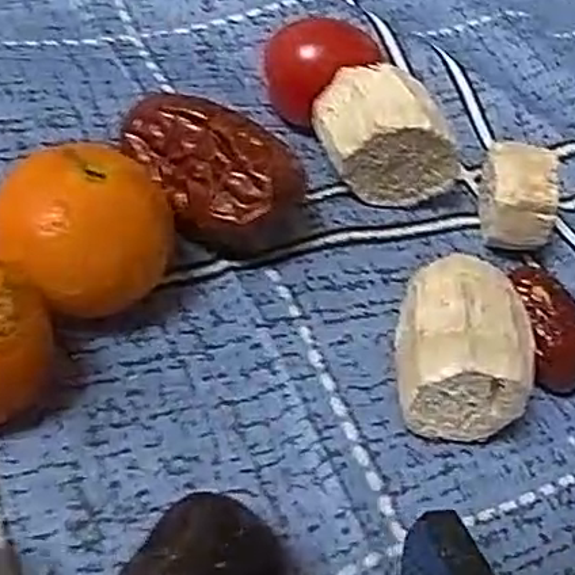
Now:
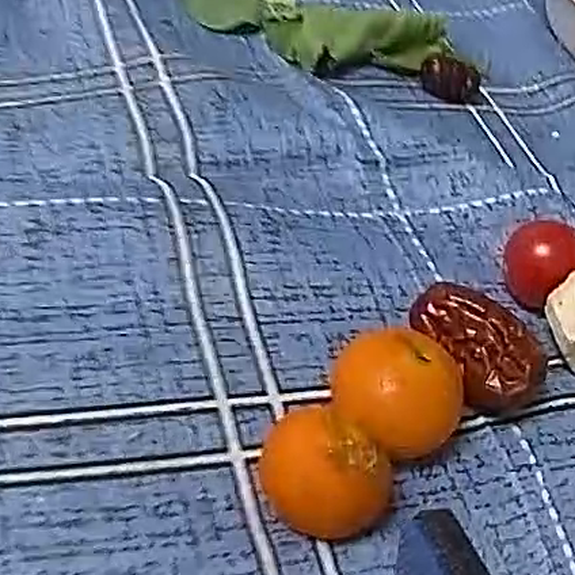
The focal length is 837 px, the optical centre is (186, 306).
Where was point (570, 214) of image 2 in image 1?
[357, 19]
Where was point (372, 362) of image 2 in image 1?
[31, 186]
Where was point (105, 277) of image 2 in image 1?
out of view
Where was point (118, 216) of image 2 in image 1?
out of view
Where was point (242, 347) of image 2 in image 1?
out of view
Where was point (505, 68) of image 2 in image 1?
out of view
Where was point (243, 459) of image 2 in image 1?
out of view
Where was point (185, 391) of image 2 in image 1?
out of view
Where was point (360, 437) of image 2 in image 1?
out of view
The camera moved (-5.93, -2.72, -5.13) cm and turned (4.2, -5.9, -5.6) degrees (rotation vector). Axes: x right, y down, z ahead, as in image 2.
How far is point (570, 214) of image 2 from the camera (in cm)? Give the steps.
Match in image 1: (357, 19)
Lens distortion: too large to triangulate
Depth by eye ~ 28.6 cm
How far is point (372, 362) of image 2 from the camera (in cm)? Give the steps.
Match in image 1: (31, 186)
Lens distortion: small
Corrected for the turn = (31, 186) rotated by (-4.2, 5.9, 5.6) degrees = (129, 239)
Disparity in x = 129 - 372 = -243 px
Pixels from centre = 129 - 186 = -57 px
Depth = (focal length * move right - pixels from centre * move ahead) / disparity = (837 * (-5.93) - (-57) * (-5.13)) / (-243) = (-4963.41 - 292.41) / (-243) = -5255.82 / (-243) = 21.6 cm
